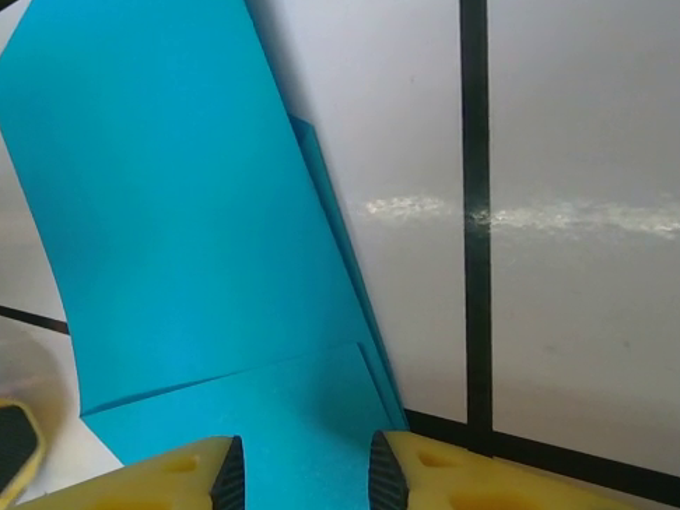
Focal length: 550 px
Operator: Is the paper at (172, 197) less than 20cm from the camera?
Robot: yep
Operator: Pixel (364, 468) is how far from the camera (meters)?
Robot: 0.096m
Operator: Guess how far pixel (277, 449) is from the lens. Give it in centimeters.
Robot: 10.8cm
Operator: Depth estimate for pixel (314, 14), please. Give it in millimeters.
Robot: 93mm
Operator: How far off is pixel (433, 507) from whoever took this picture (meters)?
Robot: 0.066m
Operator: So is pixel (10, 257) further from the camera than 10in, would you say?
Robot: nope
